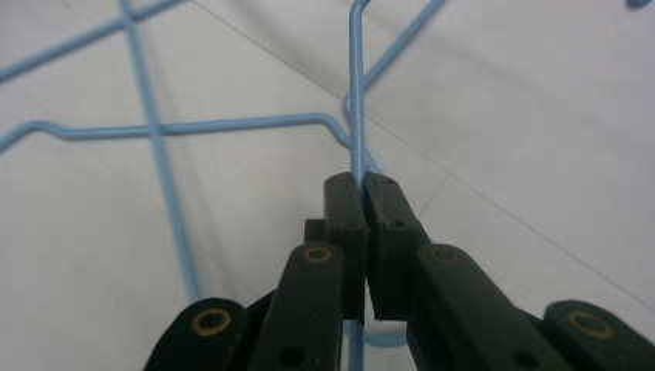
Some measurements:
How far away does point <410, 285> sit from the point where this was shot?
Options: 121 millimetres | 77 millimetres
77 millimetres
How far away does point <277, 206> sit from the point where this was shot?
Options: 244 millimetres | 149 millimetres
149 millimetres
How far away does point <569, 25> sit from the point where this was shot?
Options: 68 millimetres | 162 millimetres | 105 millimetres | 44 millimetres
162 millimetres
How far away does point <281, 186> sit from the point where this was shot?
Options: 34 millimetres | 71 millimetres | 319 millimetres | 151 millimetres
151 millimetres
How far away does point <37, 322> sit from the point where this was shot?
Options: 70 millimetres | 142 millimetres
142 millimetres
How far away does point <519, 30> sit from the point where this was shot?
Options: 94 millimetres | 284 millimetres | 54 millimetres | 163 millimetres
163 millimetres
